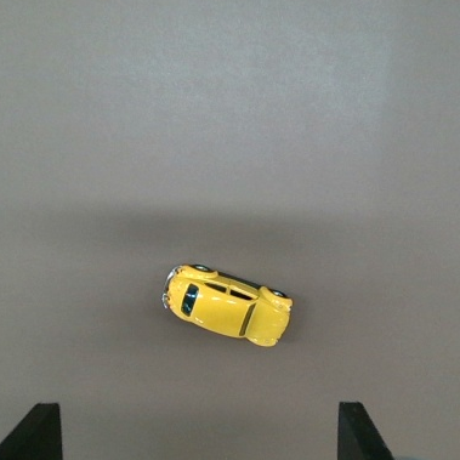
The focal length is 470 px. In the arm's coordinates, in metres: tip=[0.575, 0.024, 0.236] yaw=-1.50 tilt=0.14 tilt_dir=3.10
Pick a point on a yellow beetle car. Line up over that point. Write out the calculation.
Yellow beetle car: pixel (233, 307)
Where the gripper would land: (223, 244)
Error right in the picture ~ 0.008 m
Error up in the picture ~ -0.044 m
Picture right, in the arm's axes = (cos(yaw), sin(yaw)) = (cos(-1.50), sin(-1.50)) = (0.071, -0.997)
Picture up, in the arm's axes = (-sin(yaw), cos(yaw)) = (0.997, 0.071)
Move = error right * picture right + error up * picture up = 0.008 * (0.071, -0.997) + (-0.044) * (0.997, 0.071) = (-0.043, -0.011) m
Target = tip + move = (0.575, 0.024) + (-0.043, -0.011) = (0.532, 0.013) m
Length of the move = sqrt((-0.043)**2 + (-0.011)**2) = 0.044 m
Lined up before the move (within 0.02 m)? 0.044 >= 0.02, so no
